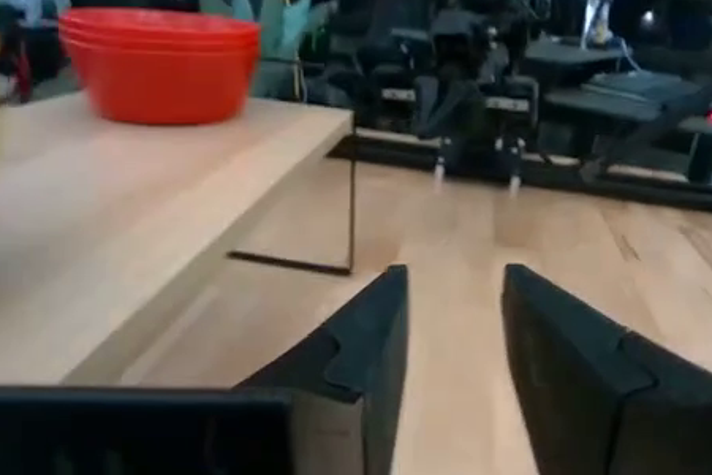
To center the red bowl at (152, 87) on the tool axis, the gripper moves 0.163 m left and 0.011 m up.
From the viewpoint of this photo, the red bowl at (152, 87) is 0.308 m away.
